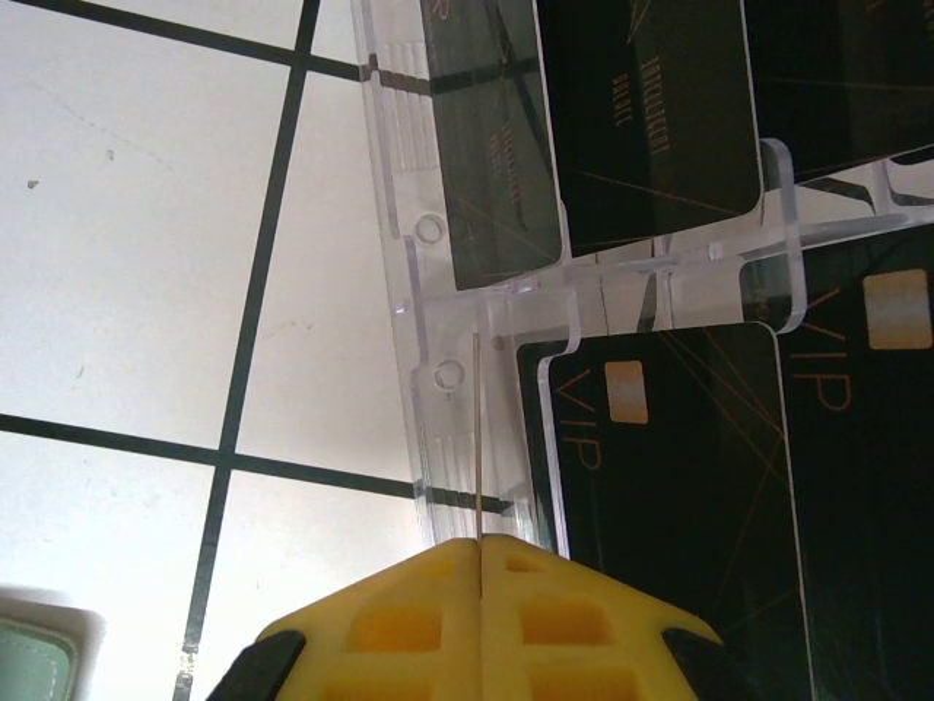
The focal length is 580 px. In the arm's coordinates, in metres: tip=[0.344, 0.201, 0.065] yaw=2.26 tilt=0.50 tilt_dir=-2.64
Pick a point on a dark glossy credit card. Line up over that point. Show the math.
Dark glossy credit card: at (673, 459)
Spot straight below the gripper: (457, 498)
Gap right in the picture: about 0.033 m
Gap up in the picture: about 0.016 m
Picture right, in the arm's axes = (cos(yaw), sin(yaw)) = (cos(2.26), sin(2.26)) = (-0.636, 0.772)
Picture up, in the arm's axes = (-sin(yaw), cos(yaw)) = (-0.772, -0.636)
Move = gap right * picture right + gap up * picture up = 0.033 * (-0.636, 0.772) + 0.016 * (-0.772, -0.636) = (-0.033, 0.015) m
Goal = tip + move = (0.344, 0.201) + (-0.033, 0.015) = (0.311, 0.216) m
Distance to move = sqrt((-0.033)^2 + 0.015^2) = 0.036 m
Already lined up (within 0.02 m)? 0.036 >= 0.02, so no
